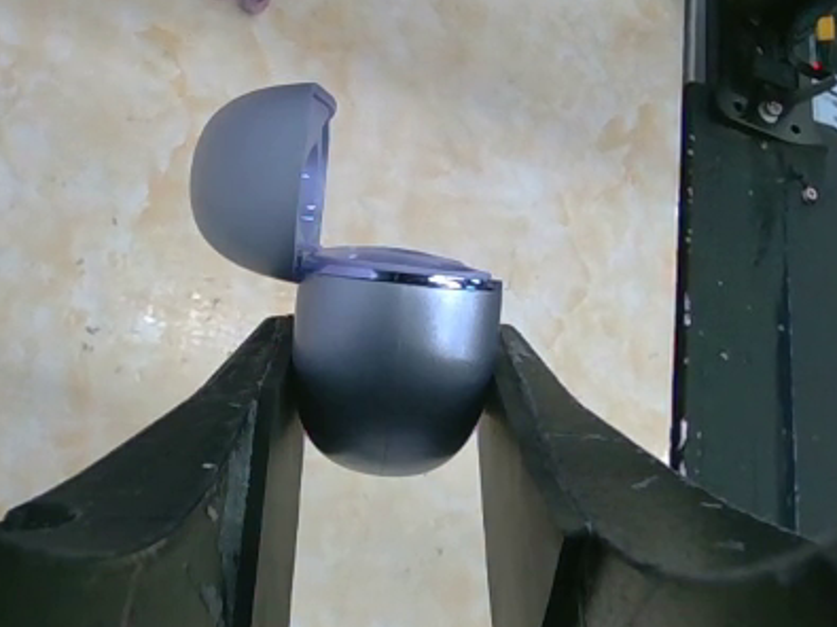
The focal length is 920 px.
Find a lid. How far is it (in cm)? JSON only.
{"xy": [263, 140], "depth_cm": 11.8}
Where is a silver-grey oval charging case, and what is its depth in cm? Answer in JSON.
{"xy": [395, 325], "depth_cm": 11.1}
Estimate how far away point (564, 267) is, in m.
0.45
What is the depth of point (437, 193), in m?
0.44
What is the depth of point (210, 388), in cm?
11.0
